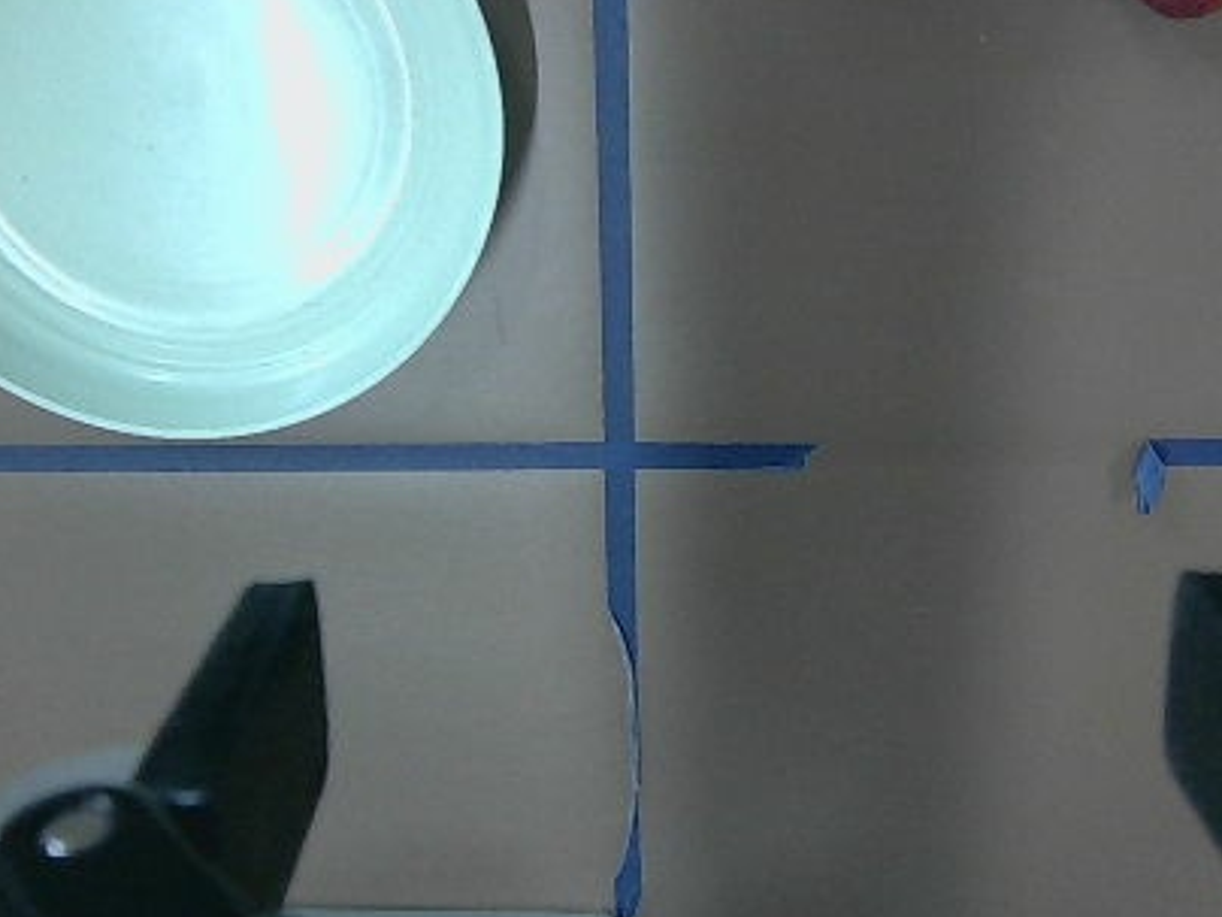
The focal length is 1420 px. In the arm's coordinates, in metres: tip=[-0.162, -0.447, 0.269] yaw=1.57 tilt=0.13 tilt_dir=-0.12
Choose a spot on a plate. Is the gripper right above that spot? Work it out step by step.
Plate: pixel (155, 98)
Spot straight below the gripper: (712, 97)
Error right in the image ~ -0.163 m
Error up in the image ~ 0.004 m
Image right, in the arm's axes = (cos(yaw), sin(yaw)) = (cos(1.57), sin(1.57)) = (0.001, 1.000)
Image up, in the arm's axes = (-sin(yaw), cos(yaw)) = (-1.000, 0.001)
Move = error right * image right + error up * image up = -0.163 * (0.001, 1.000) + 0.004 * (-1.000, 0.001) = (-0.004, -0.163) m
Goal = tip + move = (-0.162, -0.447) + (-0.004, -0.163) = (-0.166, -0.610) m
Length of the move = sqrt((-0.004)**2 + (-0.163)**2) = 0.163 m
Lined up (within 0.02 m)? 0.163 >= 0.02, so no
